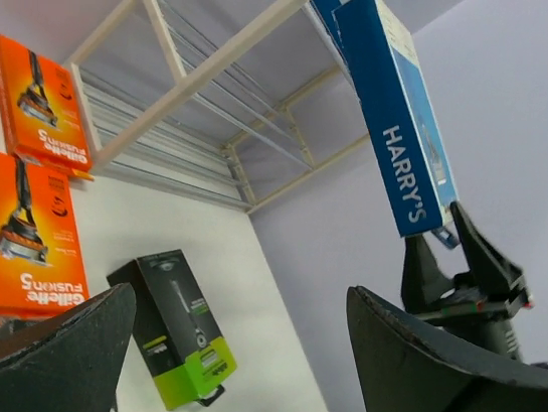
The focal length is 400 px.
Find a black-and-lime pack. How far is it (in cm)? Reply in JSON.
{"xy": [182, 345], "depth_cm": 46.5}
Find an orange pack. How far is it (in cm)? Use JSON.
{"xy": [28, 249], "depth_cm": 39.1}
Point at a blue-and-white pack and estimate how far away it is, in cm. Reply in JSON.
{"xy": [374, 44], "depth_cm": 29.5}
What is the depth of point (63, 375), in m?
0.09
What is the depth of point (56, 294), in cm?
39.4
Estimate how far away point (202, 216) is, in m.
0.76
